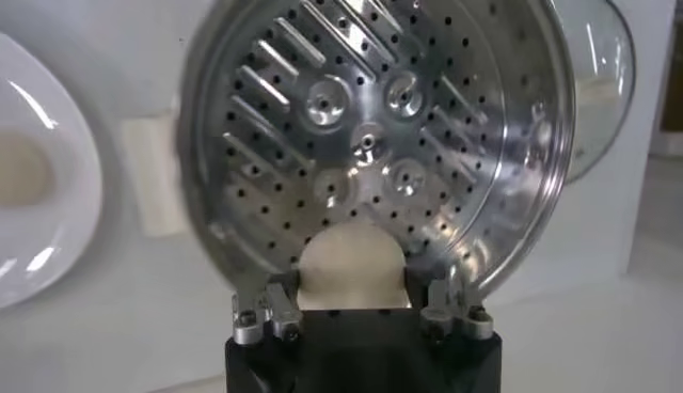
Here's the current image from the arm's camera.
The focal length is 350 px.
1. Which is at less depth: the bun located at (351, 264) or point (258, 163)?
the bun located at (351, 264)
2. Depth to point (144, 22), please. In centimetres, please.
37.0 centimetres
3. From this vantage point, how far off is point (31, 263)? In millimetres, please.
396 millimetres
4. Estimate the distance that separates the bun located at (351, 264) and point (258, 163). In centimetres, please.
12.4 centimetres
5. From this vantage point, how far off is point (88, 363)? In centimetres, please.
45.3 centimetres
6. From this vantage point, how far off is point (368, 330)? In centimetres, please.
15.6 centimetres
